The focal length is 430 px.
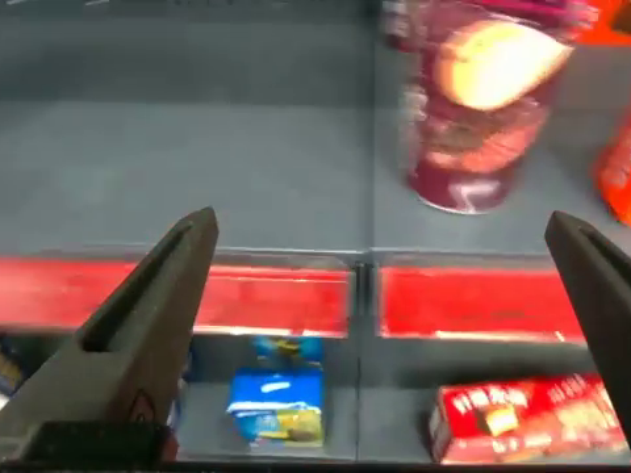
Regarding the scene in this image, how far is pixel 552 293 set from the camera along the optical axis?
21.1cm

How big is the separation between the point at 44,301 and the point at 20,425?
21.3 centimetres

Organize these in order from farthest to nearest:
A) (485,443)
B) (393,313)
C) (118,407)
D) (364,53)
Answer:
(485,443) → (364,53) → (393,313) → (118,407)

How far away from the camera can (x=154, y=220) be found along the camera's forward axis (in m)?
0.253

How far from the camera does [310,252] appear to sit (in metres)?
0.230

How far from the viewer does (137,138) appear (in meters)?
0.302

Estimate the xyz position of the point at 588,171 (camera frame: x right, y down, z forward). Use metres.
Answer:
(0.171, -0.041, 0.253)

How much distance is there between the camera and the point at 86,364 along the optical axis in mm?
75

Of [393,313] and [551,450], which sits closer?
[393,313]

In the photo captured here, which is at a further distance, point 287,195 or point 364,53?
point 364,53

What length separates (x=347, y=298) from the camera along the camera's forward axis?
9.06 inches

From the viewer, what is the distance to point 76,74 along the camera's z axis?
1.183ft

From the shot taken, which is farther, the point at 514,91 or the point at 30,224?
the point at 30,224

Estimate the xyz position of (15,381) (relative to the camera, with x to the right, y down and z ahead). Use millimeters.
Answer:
(-358, 174, 544)

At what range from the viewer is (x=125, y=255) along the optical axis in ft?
0.781

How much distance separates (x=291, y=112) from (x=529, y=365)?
502 millimetres

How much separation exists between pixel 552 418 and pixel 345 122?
0.388m

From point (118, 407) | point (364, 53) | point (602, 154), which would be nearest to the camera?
point (118, 407)

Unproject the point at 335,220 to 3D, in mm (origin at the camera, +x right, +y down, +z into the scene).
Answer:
(12, -9, 243)

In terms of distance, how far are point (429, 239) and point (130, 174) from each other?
0.189 m

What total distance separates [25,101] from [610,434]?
643 millimetres

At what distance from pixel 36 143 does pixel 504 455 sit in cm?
52.9

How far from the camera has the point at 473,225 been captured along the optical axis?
232 millimetres
